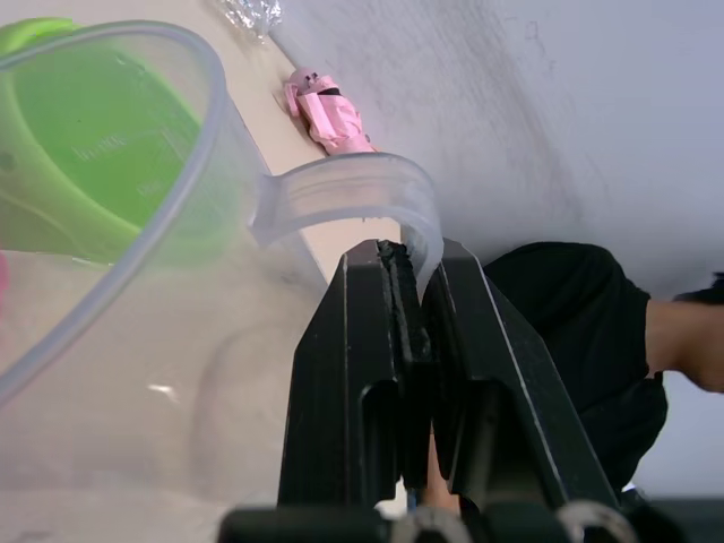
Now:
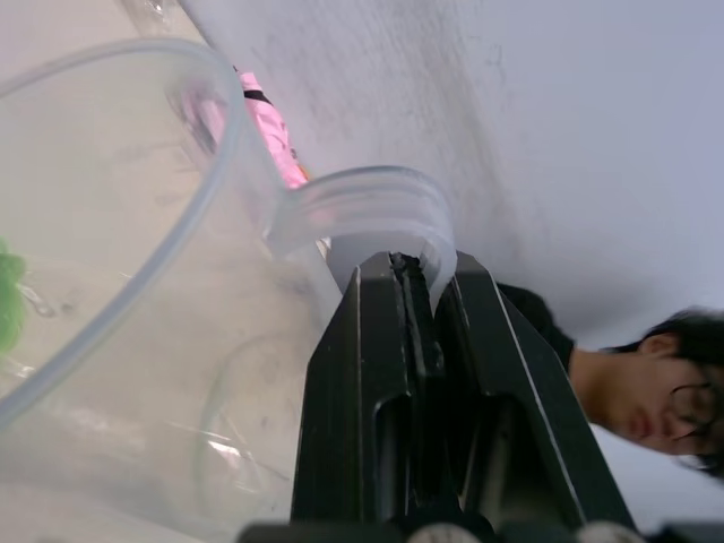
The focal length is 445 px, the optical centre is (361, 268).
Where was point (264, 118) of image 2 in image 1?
[342, 109]
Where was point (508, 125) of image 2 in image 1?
[553, 92]
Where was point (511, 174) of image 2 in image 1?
[563, 138]
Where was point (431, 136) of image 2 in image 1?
[483, 113]
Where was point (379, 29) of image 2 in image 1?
[428, 26]
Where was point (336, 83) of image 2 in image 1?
[395, 78]
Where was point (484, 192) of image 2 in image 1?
[539, 159]
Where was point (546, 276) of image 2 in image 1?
[612, 235]
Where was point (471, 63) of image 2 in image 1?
[512, 42]
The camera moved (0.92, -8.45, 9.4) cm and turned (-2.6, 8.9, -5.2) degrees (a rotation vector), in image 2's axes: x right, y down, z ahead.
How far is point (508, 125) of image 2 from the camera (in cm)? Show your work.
Same point in image 1: (553, 92)
Lens distortion: small
Corrected for the turn = (553, 92) rotated by (2.6, -8.9, 5.2) degrees = (493, 93)
Disparity in y = 93 - 125 = -32 px
Pixels from centre = 93 - 268 = -175 px
Depth = (focal length * move down - pixels from centre * move ahead) / disparity = (445 * (-8.45) - (-175) * 9.4) / (-32) = (-3760.25 - (-1645)) / (-32) = -2115.25 / (-32) = 66.1 cm
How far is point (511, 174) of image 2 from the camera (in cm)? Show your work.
Same point in image 1: (563, 138)
Lens distortion: small
Corrected for the turn = (563, 138) rotated by (2.6, -8.9, 5.2) degrees = (498, 139)
Disparity in y = 139 - 174 = -35 px
Pixels from centre = 139 - 268 = -129 px
Depth = (focal length * move down - pixels from centre * move ahead) / disparity = (445 * (-8.45) - (-129) * 9.4) / (-35) = (-3760.25 - (-1212.6)) / (-35) = -2547.65 / (-35) = 72.8 cm
